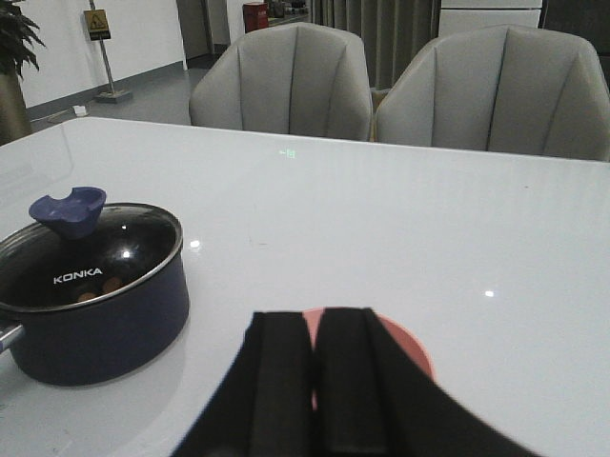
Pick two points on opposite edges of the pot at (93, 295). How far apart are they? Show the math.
True size ≈ 16.7 cm
Opposite edges: (94, 188), (94, 383)
Size in pixels = 383 − 188 = 195 px
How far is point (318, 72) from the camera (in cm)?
118.6
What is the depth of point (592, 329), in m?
0.44
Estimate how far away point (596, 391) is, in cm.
37.6
